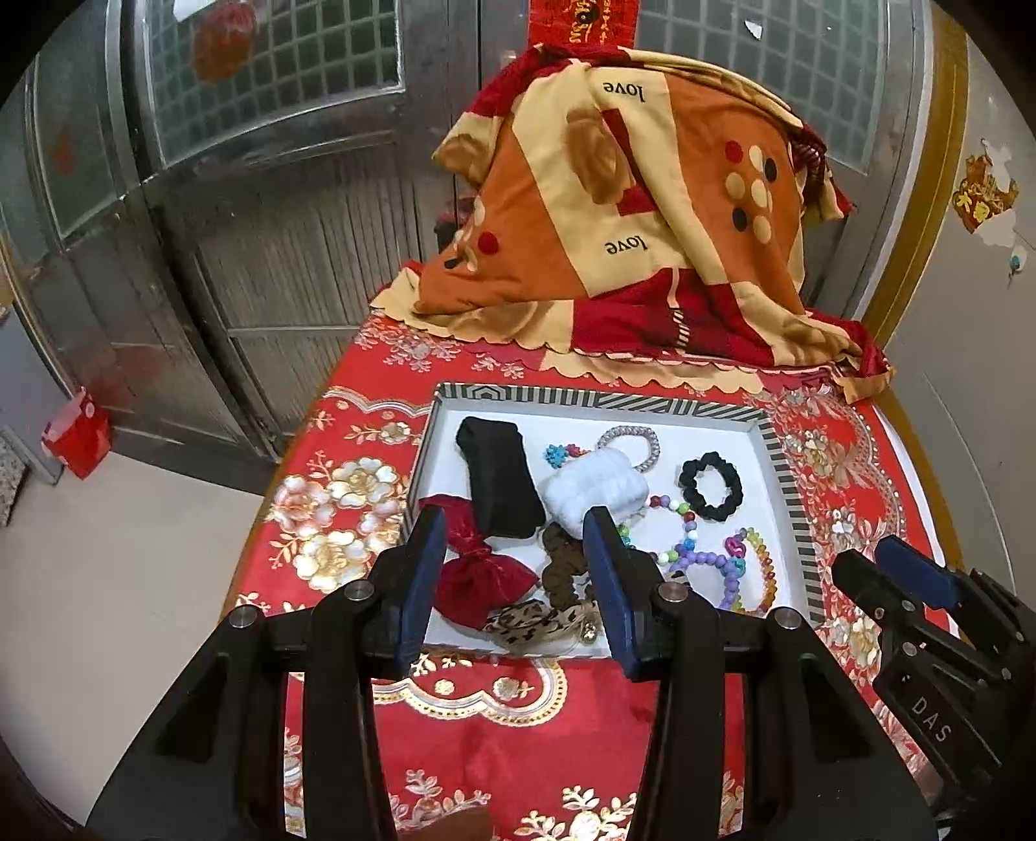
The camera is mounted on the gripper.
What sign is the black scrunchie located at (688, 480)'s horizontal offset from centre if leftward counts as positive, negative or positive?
negative
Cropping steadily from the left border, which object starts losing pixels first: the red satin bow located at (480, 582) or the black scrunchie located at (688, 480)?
the red satin bow
